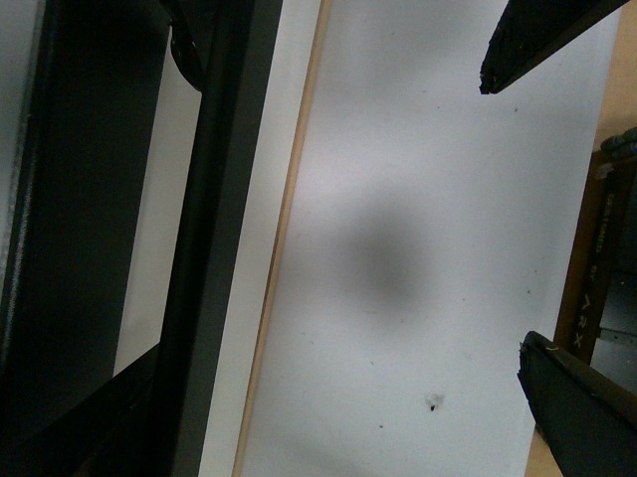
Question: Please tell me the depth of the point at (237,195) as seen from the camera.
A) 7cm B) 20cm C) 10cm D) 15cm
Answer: A

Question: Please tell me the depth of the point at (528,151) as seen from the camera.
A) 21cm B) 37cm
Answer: A

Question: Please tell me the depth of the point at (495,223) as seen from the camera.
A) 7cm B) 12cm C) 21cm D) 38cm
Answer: C

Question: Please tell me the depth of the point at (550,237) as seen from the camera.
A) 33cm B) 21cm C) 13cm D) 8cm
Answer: B

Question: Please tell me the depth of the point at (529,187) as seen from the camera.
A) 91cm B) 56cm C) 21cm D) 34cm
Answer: C

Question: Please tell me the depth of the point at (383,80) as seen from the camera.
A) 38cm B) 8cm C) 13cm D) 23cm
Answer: D

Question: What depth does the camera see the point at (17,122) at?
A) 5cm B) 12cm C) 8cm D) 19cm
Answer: C

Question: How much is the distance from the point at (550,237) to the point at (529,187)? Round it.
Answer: 3cm

